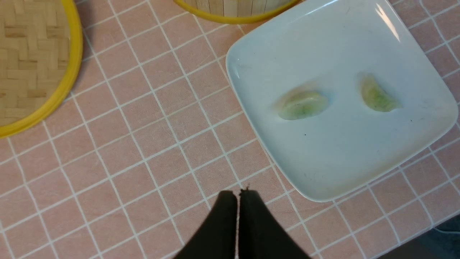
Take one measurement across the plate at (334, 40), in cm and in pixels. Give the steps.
Physical size ≈ 23.8 cm
Opposite edges: (260, 139), (415, 41)
Apparent size = sqrt((415 - 260)^2 + (139 - 41)^2) = 183 px
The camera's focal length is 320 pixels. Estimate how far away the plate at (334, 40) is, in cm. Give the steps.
Distance from the camera = focal length * physical size / apparent size = 320 * 23.8 / 183 = 41.6 cm
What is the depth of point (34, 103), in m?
0.415
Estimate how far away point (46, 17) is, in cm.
41.3
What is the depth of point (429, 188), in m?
0.414
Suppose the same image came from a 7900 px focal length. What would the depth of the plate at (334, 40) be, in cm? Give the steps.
Distance from the camera = focal length * physical size / apparent size = 7900 * 23.8 / 183 = 1027.4 cm
